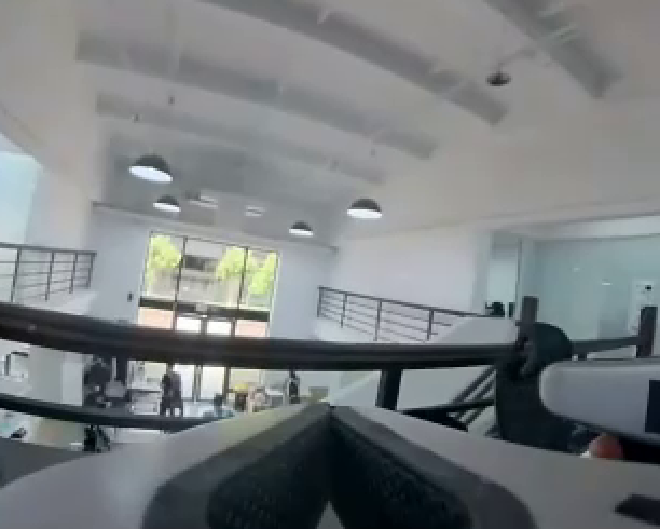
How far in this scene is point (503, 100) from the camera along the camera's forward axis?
149.68 inches

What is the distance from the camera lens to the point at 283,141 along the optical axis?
5541 mm

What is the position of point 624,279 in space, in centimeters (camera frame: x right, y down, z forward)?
(454.5, 29.1, 407.3)

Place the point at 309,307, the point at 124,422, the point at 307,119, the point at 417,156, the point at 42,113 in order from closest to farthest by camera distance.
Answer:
the point at 124,422 < the point at 42,113 < the point at 307,119 < the point at 417,156 < the point at 309,307

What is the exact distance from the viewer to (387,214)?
6.299 meters

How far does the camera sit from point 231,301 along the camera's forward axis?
6888mm

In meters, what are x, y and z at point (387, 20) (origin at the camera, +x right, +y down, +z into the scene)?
(0.600, -2.519, 2.856)

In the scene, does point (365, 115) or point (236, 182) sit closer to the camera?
point (365, 115)

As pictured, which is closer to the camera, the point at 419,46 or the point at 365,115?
the point at 419,46

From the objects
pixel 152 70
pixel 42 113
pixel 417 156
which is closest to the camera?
pixel 42 113

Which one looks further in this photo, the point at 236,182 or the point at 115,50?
the point at 236,182

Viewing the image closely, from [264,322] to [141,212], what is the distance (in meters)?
3.556

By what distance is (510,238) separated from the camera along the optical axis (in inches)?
204.73

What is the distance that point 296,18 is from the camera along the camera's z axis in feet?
9.393

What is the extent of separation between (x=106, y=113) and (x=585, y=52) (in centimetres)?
673.7

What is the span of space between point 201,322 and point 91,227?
309.1 centimetres

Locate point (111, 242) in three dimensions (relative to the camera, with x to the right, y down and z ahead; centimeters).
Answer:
(-455.8, -40.9, 605.0)

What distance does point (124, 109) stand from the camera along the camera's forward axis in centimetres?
453.7

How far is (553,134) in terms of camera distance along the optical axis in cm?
363.8

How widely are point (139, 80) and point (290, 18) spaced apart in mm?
2607

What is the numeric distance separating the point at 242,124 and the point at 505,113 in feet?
13.564

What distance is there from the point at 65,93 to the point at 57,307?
348.6cm

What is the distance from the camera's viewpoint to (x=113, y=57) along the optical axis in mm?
3383
